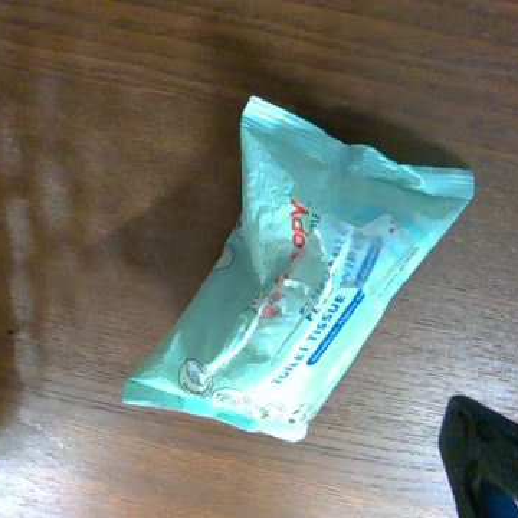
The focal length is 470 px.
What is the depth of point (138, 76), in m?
0.17
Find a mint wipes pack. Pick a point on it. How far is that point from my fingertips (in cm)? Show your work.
Where the fingertips would meet: at (209, 425), depth ≈ 9.5 cm
Mint wipes pack: at (348, 213), depth ≈ 14.4 cm
Ahead = object depth - fingertip depth = 14.4 - 9.5 = 4.9 cm
Right of the fingertips ≈ 4.3 cm
Down from the fingertips ≈ -4.8 cm
Straight-line distance = sqrt(ahead^2 + right^2 + down^2) = sqrt(4.9^2 + 4.3^2 + (-4.8)^2) = 8.1 cm
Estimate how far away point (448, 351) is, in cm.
19.5
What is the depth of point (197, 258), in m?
0.20
